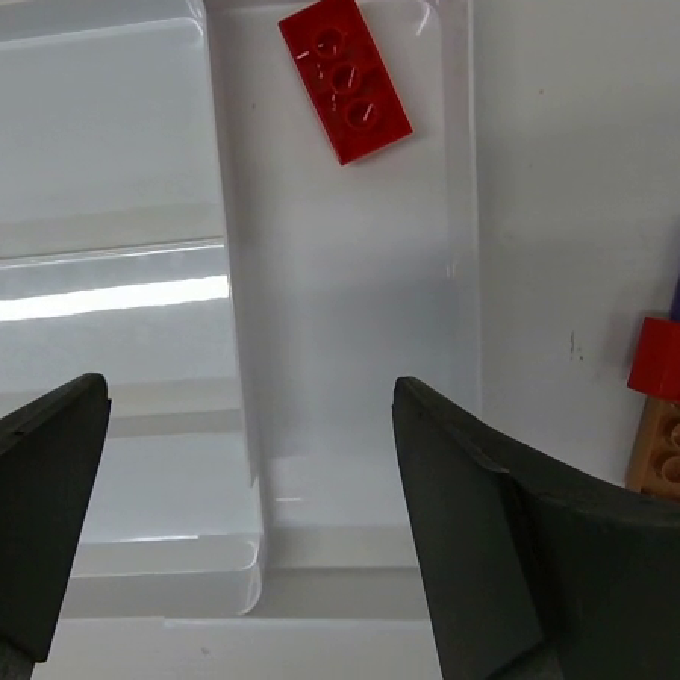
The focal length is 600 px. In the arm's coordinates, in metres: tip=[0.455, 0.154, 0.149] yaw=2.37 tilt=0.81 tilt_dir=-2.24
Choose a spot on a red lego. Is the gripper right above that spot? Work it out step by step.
Red lego: pixel (343, 73)
Spot straight below the gripper: (289, 335)
Error right in the image ≈ 0.023 m
Error up in the image ≈ 0.109 m
Image right, in the arm's axes = (cos(yaw), sin(yaw)) = (cos(2.37), sin(2.37)) = (-0.717, 0.697)
Image up, in the arm's axes = (-sin(yaw), cos(yaw)) = (-0.697, -0.717)
Move = error right × image right + error up × image up = 0.023 × (-0.717, 0.697) + 0.109 × (-0.697, -0.717) = (-0.092, -0.062) m
Goal = tip + move = (0.455, 0.154) + (-0.092, -0.062) = (0.363, 0.092) m
Distance to move = √((-0.092)² + (-0.062)²) = 0.111 m
Lined up (within 0.02 m)? 0.111 ≥ 0.02, so no
